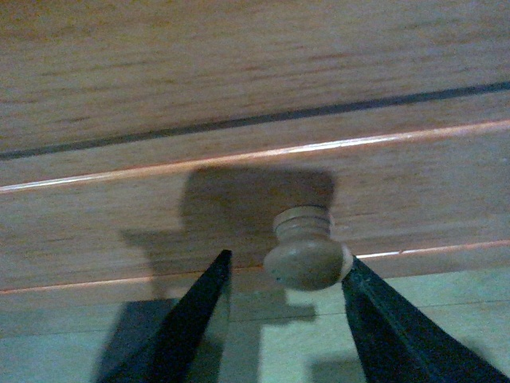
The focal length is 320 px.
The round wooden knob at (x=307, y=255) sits 3.1 in from the camera.
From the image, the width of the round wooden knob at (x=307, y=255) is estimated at 0.8 in.
